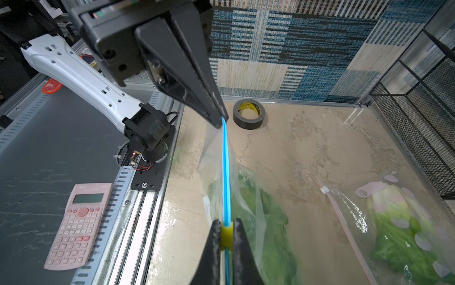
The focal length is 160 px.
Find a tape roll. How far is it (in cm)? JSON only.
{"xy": [247, 124], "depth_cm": 50.9}
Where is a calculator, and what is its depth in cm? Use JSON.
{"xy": [70, 251], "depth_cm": 31.2}
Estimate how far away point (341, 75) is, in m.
0.600
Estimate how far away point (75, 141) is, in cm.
46.2
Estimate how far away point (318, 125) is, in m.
0.552
